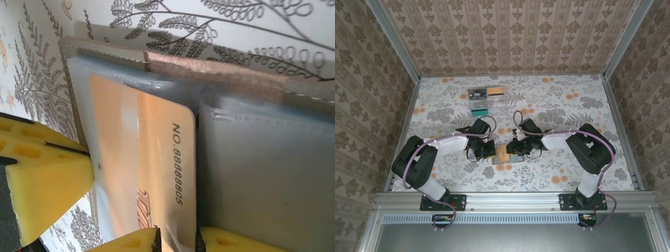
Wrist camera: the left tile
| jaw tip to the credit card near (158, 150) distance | 3.0 centimetres. |
